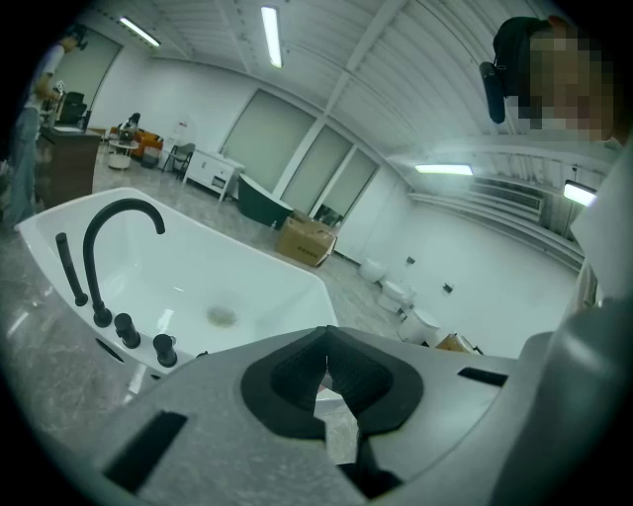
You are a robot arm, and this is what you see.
measured depth of point (279, 135) (feet)	9.0
point (238, 208) z-depth (feet)	9.3
range to point (186, 280) (feet)	2.3
